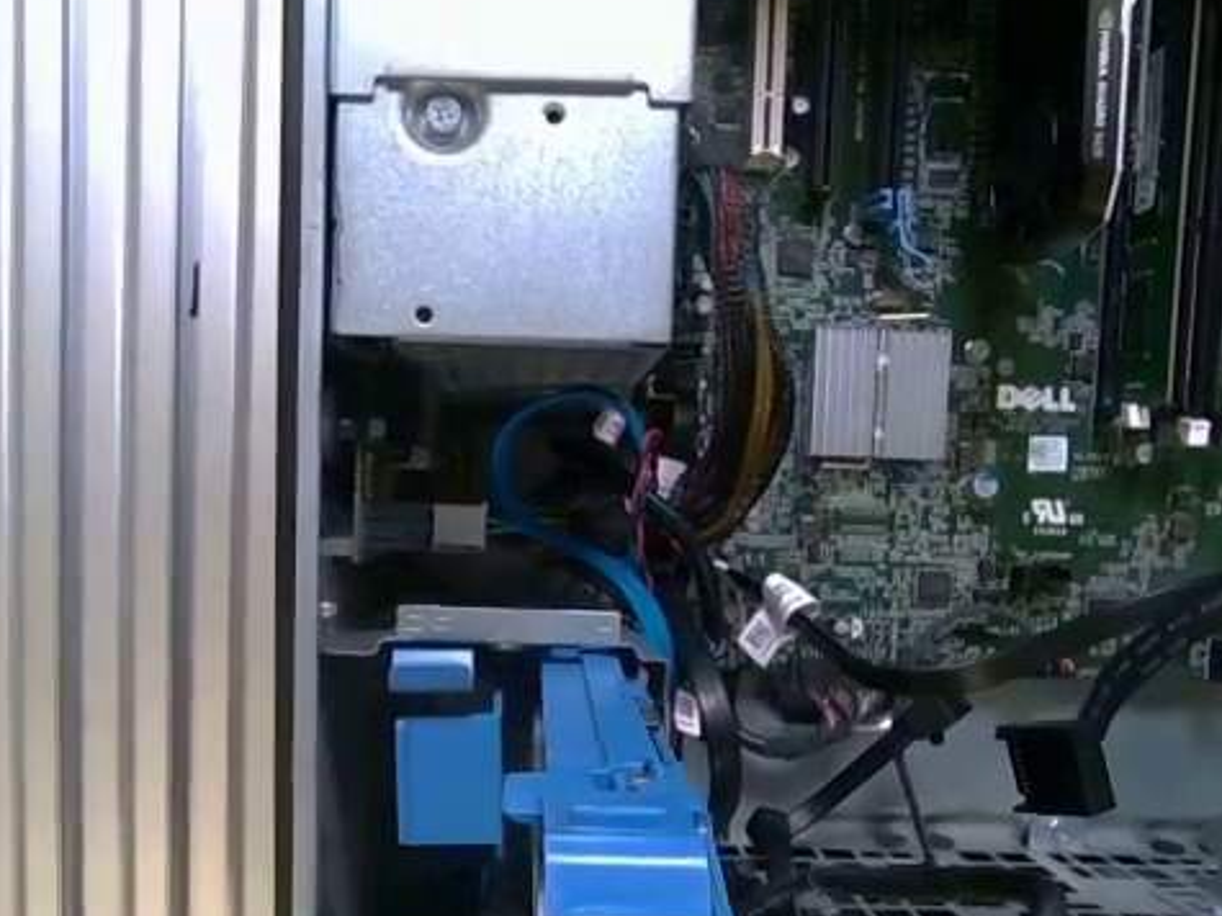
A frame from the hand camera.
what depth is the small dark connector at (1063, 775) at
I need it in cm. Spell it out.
fifteen centimetres
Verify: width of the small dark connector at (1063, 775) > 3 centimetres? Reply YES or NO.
NO
